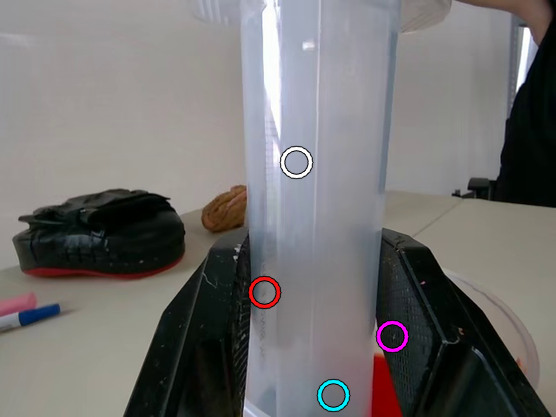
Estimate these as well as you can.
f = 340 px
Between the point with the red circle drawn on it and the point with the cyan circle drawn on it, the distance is 3.4 centimeters.
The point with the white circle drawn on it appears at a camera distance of 8.0 centimeters.
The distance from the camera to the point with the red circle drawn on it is 9.0 centimeters.
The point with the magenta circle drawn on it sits 8.0 centimeters from the camera.
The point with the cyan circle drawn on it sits 9.1 centimeters from the camera.
